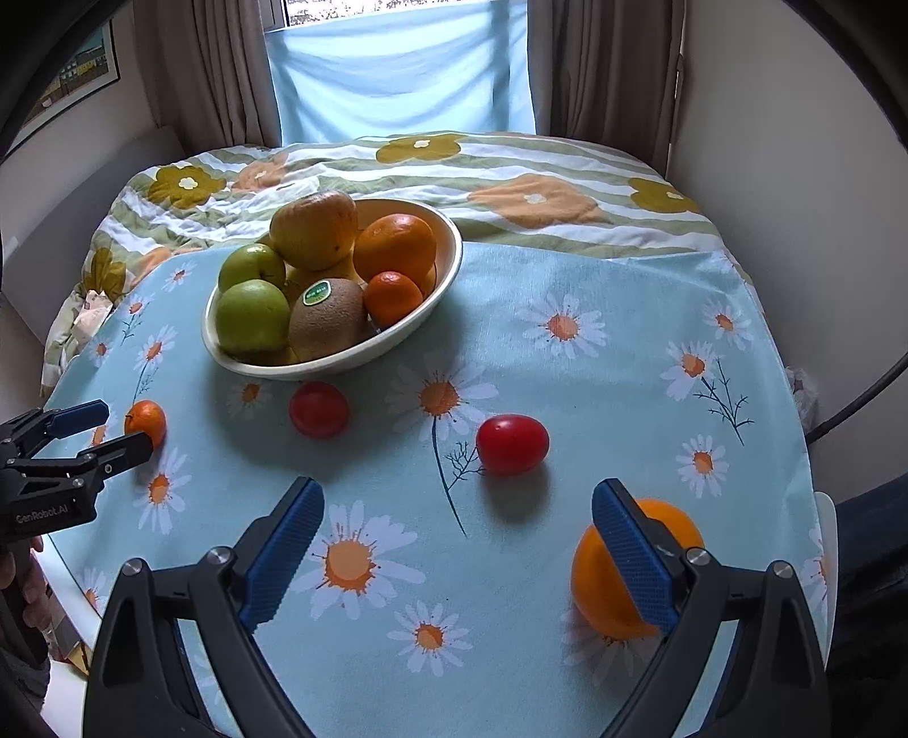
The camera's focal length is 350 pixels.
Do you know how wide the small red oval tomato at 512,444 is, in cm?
3.4 centimeters.
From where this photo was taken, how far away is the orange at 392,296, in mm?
194 millimeters.
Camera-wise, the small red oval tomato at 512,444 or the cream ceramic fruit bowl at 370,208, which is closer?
The small red oval tomato.
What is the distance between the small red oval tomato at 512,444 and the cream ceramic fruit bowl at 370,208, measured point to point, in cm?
24.7 centimeters.
